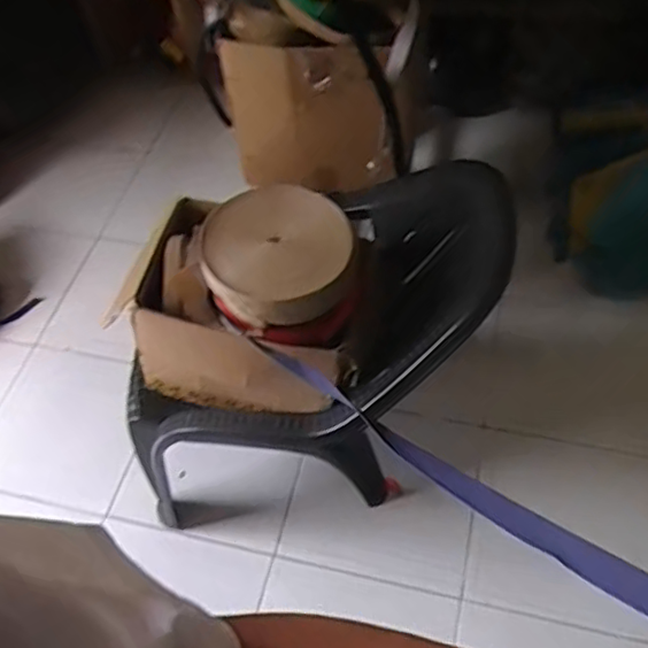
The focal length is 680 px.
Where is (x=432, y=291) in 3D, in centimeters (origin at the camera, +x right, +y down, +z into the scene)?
(19.7, -5.9, 123.0)

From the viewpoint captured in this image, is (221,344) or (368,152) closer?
(221,344)

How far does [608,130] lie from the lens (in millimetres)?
1695

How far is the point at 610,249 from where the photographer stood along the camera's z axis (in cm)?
155.3

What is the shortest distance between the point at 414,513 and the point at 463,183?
0.722m

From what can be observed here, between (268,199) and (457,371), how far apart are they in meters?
0.690

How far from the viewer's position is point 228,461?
149.4 cm

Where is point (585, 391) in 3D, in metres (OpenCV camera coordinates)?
(0.587, 0.151, 1.520)

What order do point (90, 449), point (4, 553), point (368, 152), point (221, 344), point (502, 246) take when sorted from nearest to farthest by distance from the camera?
point (4, 553) < point (502, 246) < point (221, 344) < point (368, 152) < point (90, 449)

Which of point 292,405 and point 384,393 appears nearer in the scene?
point 384,393

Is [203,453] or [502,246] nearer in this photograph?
[502,246]

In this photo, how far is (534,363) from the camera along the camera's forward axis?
1.525m

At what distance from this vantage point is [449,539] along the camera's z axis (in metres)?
1.453

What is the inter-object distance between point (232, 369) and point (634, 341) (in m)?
0.904

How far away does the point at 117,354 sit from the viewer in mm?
1688

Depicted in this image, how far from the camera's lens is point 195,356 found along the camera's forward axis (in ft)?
3.860

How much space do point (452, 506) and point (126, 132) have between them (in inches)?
58.81

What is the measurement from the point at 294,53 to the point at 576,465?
1067 millimetres

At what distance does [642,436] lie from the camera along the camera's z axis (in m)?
1.506

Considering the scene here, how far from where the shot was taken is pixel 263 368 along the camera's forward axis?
3.767ft

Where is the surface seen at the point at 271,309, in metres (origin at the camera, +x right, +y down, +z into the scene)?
(-0.078, -0.022, 1.016)

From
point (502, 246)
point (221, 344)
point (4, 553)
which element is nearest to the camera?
point (4, 553)

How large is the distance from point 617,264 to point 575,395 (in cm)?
32.6
